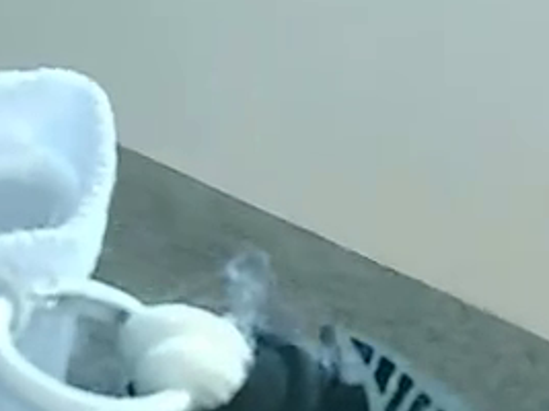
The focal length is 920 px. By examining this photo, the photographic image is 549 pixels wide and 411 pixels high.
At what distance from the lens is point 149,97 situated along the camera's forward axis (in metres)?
0.519

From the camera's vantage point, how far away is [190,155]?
20.81 inches

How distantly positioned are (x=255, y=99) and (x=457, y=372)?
0.186m

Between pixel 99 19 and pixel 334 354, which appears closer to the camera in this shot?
pixel 334 354

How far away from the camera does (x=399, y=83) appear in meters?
0.509

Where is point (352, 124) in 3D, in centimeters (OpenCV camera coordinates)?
(4.4, -4.6, 52.2)

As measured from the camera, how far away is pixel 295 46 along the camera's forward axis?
1.646 ft

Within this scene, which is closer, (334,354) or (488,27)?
(334,354)

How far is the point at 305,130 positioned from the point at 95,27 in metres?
0.126

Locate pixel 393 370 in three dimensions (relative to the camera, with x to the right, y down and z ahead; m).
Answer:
(0.015, 0.021, 0.118)

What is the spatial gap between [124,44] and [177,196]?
0.313 feet

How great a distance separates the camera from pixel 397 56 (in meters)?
0.501

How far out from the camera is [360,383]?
0.377 ft

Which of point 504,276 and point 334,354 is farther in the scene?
point 504,276

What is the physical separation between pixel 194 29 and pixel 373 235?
0.157 m

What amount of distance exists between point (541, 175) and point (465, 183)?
1.72 inches

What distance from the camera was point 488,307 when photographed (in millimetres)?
553

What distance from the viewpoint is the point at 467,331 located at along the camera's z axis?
478mm

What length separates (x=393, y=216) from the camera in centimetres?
54.1

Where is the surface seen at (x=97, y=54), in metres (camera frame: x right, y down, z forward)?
(-0.095, -0.082, 0.508)

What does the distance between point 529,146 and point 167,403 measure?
447mm
